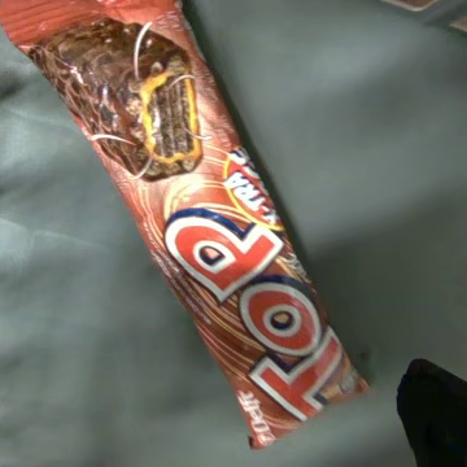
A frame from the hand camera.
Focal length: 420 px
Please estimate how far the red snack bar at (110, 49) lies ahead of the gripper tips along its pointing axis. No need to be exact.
Roughly 6 centimetres ahead of the tips.
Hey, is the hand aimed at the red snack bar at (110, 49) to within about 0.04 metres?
no
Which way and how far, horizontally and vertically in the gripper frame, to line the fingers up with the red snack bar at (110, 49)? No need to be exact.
It's 2 centimetres left and 7 centimetres up in the gripper's frame.
